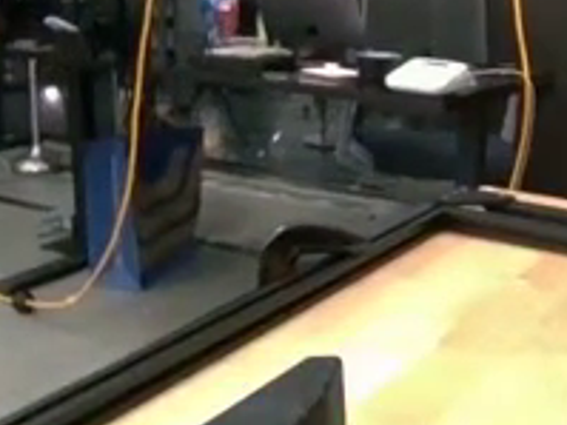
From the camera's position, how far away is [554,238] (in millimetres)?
798

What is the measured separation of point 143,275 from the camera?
3280 mm

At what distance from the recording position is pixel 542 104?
258.5 cm

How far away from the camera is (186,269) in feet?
11.360

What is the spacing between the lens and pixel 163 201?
3.269 metres

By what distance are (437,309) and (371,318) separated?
0.052 metres

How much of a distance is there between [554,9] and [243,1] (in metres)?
0.920

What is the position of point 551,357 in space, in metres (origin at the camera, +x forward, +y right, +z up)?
(0.574, 0.173, -0.094)

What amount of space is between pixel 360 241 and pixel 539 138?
201.3cm

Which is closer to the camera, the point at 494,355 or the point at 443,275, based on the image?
the point at 494,355

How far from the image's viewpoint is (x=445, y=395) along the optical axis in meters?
0.530

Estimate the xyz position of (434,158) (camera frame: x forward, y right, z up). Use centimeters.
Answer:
(306.9, 51.1, 18.1)

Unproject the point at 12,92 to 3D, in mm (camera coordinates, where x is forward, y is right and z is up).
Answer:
(4711, -1252, 563)

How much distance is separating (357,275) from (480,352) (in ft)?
0.523

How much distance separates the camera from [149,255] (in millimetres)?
3284

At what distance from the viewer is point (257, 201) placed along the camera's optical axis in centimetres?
401.0

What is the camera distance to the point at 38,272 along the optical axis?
338.0 centimetres

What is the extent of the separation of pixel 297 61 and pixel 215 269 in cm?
116.3
